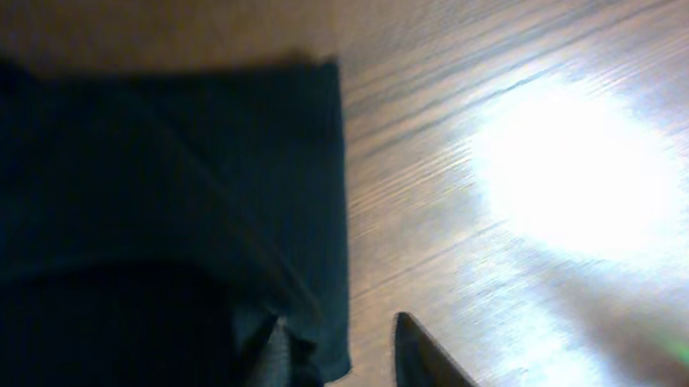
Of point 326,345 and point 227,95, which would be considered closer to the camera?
point 227,95

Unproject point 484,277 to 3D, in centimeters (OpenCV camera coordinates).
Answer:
(8.1, 4.8, 21.7)

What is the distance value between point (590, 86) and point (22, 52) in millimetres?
258

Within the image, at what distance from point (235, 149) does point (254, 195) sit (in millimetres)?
22

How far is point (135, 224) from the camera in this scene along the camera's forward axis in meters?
0.166

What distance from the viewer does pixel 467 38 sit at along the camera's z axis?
0.579 ft

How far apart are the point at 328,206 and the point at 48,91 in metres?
0.124

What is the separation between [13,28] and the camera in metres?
0.144

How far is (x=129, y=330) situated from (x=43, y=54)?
0.125 m

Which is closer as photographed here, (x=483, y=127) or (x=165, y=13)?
(x=165, y=13)

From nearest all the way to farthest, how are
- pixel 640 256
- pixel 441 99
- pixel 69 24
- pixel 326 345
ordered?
pixel 69 24, pixel 441 99, pixel 326 345, pixel 640 256

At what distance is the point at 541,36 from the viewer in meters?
0.183

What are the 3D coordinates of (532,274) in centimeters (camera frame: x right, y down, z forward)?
(11.2, 4.8, 22.3)

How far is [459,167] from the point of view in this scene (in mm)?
194

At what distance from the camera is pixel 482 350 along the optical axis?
0.763 ft

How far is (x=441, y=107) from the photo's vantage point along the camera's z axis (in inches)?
7.22

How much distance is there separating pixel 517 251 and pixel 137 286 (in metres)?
0.200

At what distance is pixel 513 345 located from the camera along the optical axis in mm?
237

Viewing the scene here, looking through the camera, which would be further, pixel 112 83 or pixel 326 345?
pixel 326 345

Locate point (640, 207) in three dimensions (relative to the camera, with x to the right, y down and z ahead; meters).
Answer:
(0.177, 0.008, 0.224)

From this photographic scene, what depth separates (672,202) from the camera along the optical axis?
0.228 m

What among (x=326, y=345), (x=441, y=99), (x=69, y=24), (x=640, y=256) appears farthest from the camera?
(x=640, y=256)

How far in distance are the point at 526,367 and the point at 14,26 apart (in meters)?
0.320
